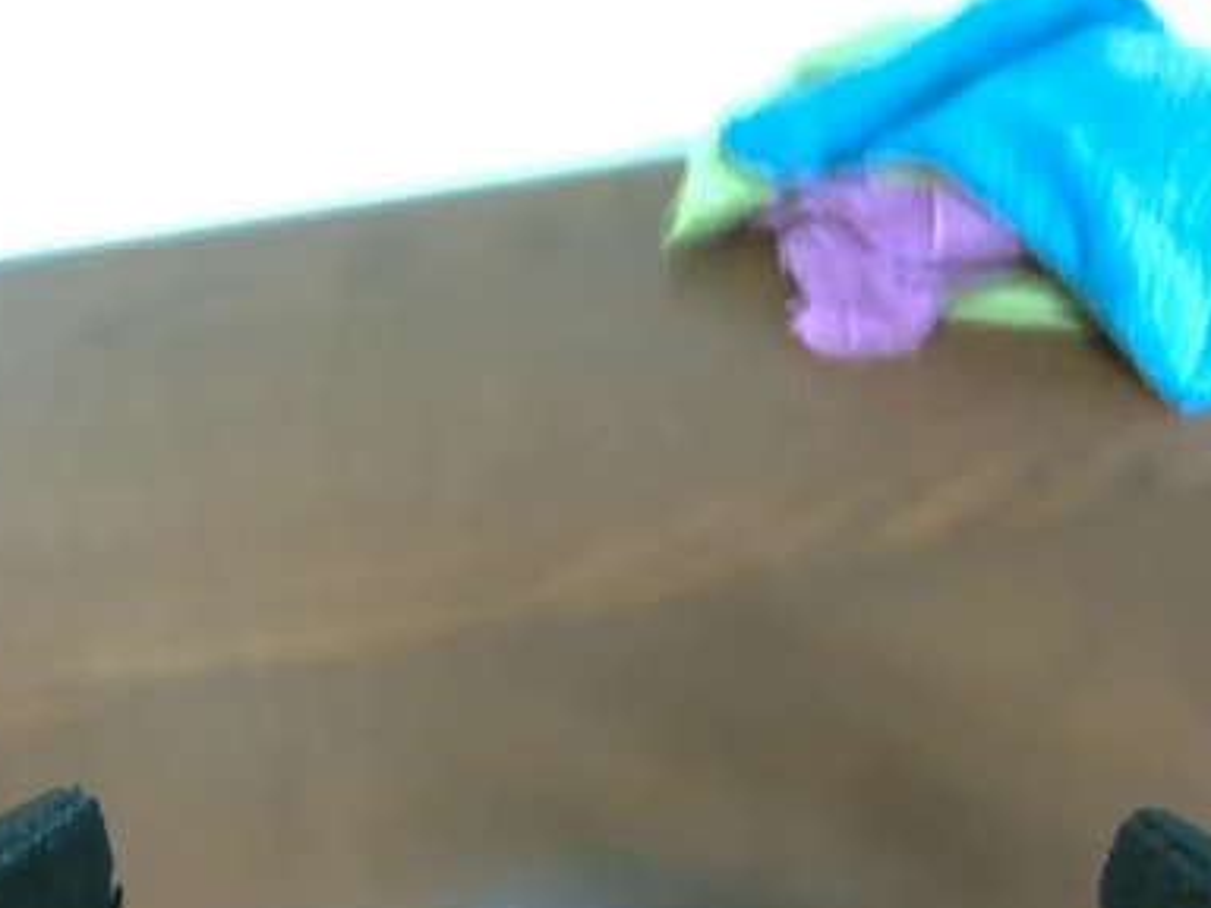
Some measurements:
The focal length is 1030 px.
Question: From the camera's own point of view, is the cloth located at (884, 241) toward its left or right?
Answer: right

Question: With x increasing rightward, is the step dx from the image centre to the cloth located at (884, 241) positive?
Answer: yes

